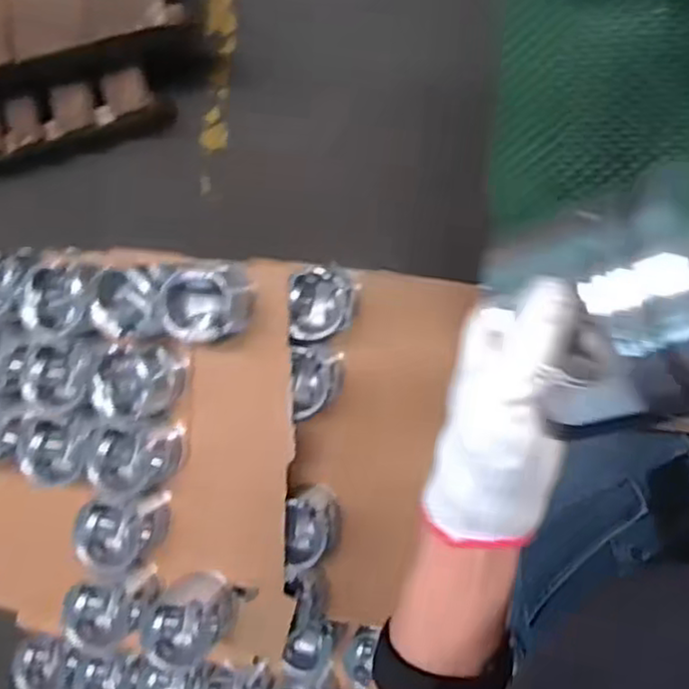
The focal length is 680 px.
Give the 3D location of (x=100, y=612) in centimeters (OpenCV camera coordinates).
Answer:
(-36.1, 40.9, 125.4)

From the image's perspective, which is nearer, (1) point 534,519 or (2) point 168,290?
(1) point 534,519

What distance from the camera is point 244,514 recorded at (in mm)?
1352

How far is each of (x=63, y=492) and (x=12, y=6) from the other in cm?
93.7

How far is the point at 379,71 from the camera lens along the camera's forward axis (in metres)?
2.045

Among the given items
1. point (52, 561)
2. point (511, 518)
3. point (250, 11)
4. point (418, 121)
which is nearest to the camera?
point (511, 518)

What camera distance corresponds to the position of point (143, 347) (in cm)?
116.2

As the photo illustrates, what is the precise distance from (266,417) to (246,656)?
1.406 feet

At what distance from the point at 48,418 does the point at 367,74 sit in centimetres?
133.7

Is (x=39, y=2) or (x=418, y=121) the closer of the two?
(x=39, y=2)

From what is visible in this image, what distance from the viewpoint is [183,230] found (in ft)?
6.144

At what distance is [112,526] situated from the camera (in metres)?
1.254

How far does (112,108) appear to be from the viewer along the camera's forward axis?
1524 millimetres

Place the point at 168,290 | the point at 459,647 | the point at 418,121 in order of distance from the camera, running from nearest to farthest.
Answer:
the point at 459,647
the point at 168,290
the point at 418,121

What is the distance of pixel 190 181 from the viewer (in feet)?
6.022

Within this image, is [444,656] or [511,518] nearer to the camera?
[511,518]

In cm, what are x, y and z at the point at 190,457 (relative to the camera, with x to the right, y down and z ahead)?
(-24.1, 18.0, 127.2)

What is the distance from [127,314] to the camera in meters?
1.185

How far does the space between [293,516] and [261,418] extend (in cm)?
20.6

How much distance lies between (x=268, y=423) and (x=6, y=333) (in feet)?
1.445

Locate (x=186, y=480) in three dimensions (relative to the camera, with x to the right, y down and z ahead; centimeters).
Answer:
(-24.9, 22.0, 128.6)

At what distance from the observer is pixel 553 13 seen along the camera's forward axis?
52.9cm

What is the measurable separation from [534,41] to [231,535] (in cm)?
105.7
